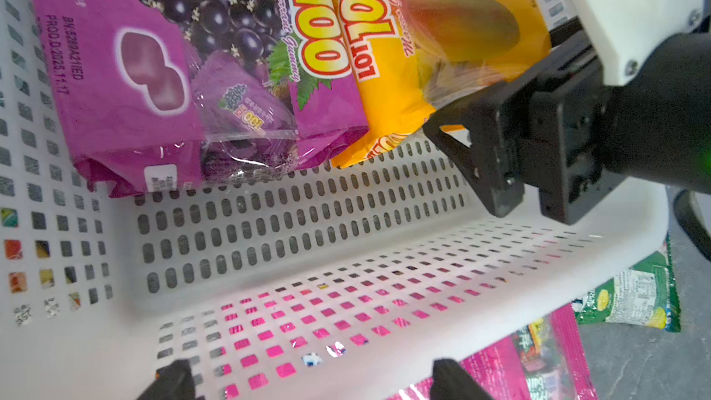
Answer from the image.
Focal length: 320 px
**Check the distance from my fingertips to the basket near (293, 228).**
0.125 m

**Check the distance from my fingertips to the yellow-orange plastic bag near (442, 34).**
0.188 m

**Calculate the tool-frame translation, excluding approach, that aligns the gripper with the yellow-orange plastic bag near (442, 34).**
right 0.080 m, up 0.080 m

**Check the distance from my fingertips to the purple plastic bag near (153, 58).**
0.137 m

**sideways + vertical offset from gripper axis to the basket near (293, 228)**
left 0.010 m, down 0.029 m

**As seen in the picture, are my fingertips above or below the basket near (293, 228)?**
below

